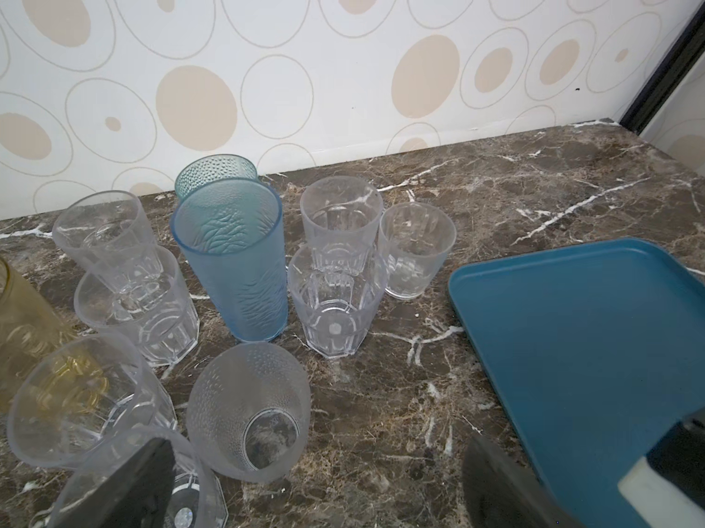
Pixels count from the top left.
Work out where to send the fingers, relative to themselves, to reach the blue tumbler located at (227, 219). I need it in meters. Format: JSON Use signs: + is left and up and forward.
Answer:
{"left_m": 0.081, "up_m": 0.002, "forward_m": 0.218}
How far must I translate sideways so my jaws align with the dark teal tray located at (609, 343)? I need it in meters. Format: JSON Count left as positive.
Answer:
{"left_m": -0.289}
State the distance between the gripper fingertips and the smaller tumbler located at (410, 262). I need it in meters. Format: JSON
Answer:
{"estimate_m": 0.232}
Teleop check — nudging the hand 0.23 m forward, would it still be short of the dark teal tray? Format: JSON
Answer:
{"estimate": false}
